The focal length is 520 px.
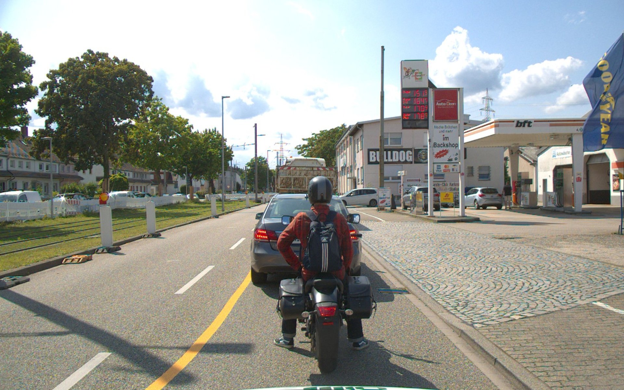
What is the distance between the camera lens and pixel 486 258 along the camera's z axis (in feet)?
35.8

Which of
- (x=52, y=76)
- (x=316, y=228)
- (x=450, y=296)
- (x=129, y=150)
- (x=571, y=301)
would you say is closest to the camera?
(x=316, y=228)

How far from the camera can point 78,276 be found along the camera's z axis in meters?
10.1

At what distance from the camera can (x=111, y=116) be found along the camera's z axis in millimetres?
38198

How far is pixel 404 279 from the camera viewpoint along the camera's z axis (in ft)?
30.2

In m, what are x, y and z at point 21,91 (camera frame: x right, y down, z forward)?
(-14.00, -4.54, 24.90)

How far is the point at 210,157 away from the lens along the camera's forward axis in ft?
246

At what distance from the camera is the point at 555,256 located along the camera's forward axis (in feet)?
36.3

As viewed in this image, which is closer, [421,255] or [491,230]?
[421,255]

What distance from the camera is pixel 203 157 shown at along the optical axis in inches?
2899

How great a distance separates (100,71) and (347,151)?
35.0 meters

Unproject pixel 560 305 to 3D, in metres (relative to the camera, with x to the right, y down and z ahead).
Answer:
(3.15, 1.40, 6.79)

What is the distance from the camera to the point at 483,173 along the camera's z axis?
6019 centimetres

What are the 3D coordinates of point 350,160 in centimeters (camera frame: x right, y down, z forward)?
(406, -369, 6394)

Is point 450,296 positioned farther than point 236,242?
No

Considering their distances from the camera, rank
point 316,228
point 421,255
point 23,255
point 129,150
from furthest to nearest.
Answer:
point 129,150, point 23,255, point 421,255, point 316,228

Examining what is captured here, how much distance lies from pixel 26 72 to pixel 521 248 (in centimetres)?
2356

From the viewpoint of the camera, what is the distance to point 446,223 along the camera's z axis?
22067 mm

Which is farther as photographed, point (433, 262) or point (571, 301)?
point (433, 262)

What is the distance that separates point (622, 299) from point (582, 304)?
27.2 inches

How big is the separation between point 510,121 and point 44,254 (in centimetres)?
2388

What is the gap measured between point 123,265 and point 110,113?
29637 mm

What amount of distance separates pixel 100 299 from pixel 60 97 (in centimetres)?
3604
